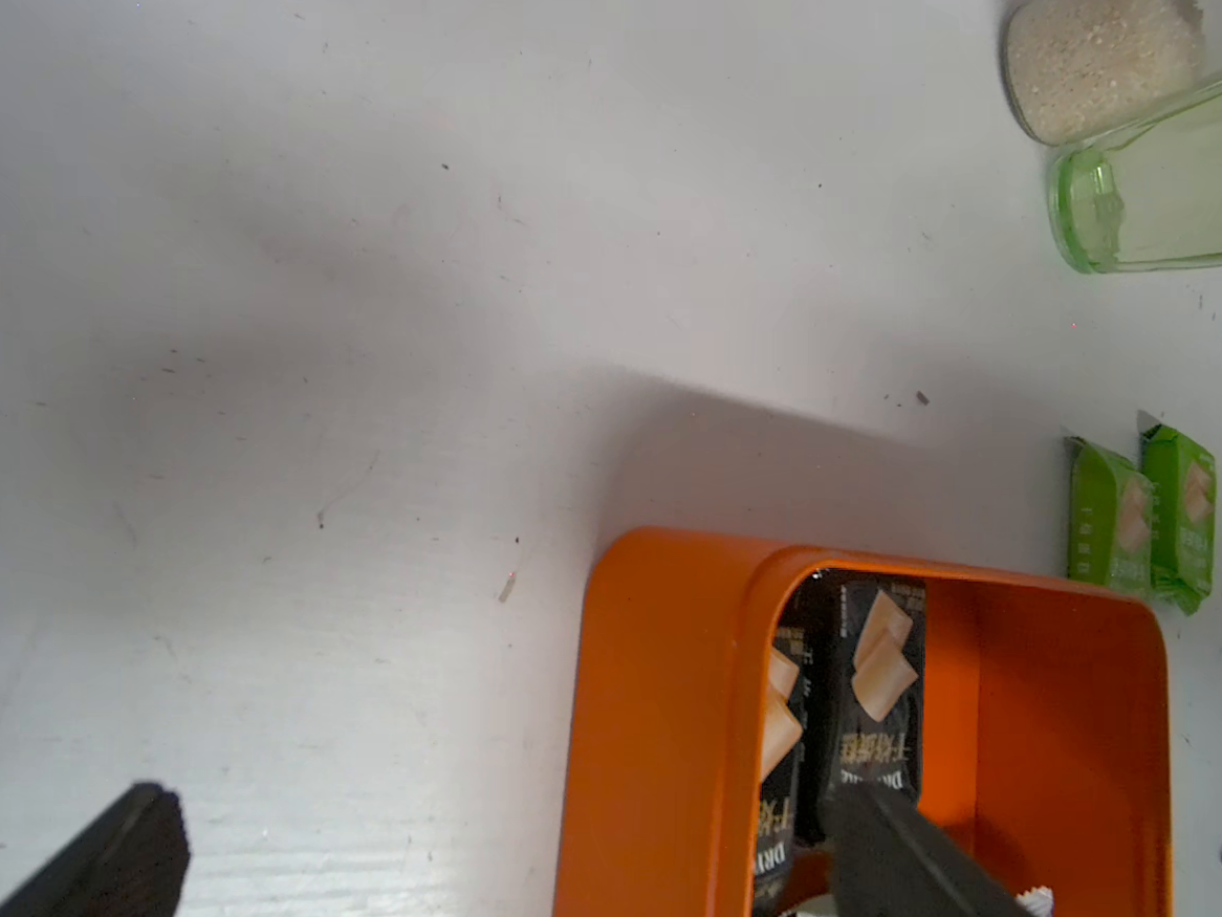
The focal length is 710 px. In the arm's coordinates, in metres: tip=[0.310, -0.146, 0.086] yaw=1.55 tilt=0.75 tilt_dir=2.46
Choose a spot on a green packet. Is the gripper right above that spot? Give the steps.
Green packet: pixel (1176, 460)
Where the gripper would land: (348, 678)
Offset right in the picture ≈ 0.400 m
Offset up in the picture ≈ 0.051 m
Picture right, in the arm's axes = (cos(yaw), sin(yaw)) = (cos(1.55), sin(1.55)) = (0.021, 1.000)
Picture up, in the arm's axes = (-sin(yaw), cos(yaw)) = (-1.000, 0.021)
Move = offset right × picture right + offset up × picture up = 0.400 × (0.021, 1.000) + 0.051 × (-1.000, 0.021) = (-0.043, 0.401) m
New position = tip + move = (0.310, -0.146) + (-0.043, 0.401) = (0.267, 0.255) m
Length of the move = √((-0.043)² + 0.401²) = 0.403 m
Lined up (within 0.02 m)? 0.403 ≥ 0.02, so no
